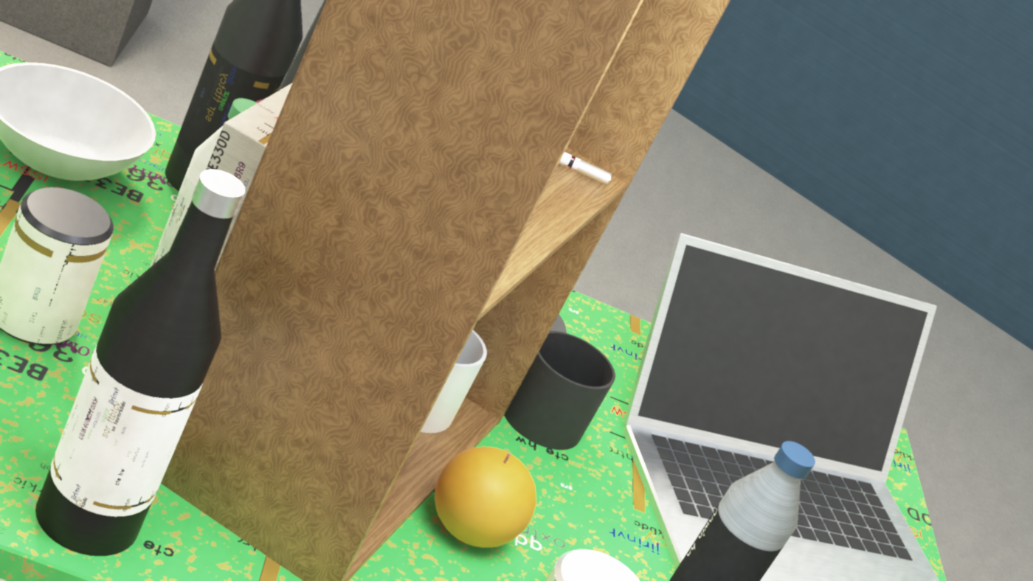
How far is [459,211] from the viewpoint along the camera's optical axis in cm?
109.7

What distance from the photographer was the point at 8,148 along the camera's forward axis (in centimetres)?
152.7

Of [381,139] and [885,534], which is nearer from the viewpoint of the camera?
[381,139]

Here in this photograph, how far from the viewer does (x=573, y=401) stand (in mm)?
1511

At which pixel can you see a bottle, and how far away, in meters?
[750,522], 1.328 meters

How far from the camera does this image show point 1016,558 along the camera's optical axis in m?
3.603

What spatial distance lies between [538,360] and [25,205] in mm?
474

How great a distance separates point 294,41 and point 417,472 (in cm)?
43.4

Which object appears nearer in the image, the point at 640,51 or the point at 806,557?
the point at 640,51

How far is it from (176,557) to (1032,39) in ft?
11.908

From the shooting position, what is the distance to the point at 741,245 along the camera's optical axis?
432.0 cm

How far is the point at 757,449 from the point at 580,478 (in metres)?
0.235

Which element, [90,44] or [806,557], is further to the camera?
[90,44]

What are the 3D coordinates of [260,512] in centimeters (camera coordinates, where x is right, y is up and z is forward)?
(-19.1, -16.6, 124.7)

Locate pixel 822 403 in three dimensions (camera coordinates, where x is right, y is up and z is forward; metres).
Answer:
(0.310, -0.115, 1.688)

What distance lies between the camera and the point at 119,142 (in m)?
1.613

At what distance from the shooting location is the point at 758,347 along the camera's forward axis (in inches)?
64.96

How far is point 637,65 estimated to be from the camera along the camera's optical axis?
4.479 ft
